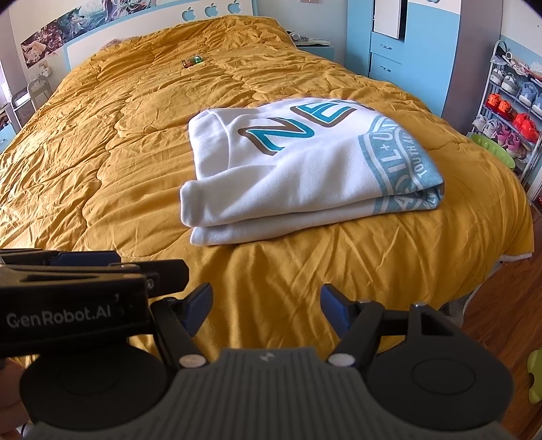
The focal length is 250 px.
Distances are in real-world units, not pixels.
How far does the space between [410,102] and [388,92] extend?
6.2 cm

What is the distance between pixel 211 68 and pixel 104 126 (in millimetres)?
456

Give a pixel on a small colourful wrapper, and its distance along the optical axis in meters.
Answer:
[192, 61], 0.982 meters

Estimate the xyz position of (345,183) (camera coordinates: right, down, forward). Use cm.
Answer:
(6.3, -3.8, 20.3)

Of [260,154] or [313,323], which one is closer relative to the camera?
[313,323]

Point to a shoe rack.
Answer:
(511, 108)

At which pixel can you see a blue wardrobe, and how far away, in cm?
[400,50], 121.3 cm

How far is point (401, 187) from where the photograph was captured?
0.203m

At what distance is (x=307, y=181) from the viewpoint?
201 millimetres

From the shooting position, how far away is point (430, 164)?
0.650 feet

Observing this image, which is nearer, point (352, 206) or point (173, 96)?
point (352, 206)

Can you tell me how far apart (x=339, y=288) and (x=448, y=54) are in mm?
1556

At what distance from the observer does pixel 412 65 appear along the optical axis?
1.184m

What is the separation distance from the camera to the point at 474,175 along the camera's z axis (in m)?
0.258

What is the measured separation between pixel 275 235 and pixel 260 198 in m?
0.036

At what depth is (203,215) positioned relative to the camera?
0.191 m

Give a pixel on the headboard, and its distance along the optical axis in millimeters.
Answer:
[162,24], 1272 millimeters

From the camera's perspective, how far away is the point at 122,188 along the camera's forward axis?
311 millimetres

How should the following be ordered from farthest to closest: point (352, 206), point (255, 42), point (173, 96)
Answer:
1. point (255, 42)
2. point (173, 96)
3. point (352, 206)

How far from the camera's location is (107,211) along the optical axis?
0.908 ft

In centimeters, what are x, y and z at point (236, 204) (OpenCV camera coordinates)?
(-2.5, -1.9, 19.5)
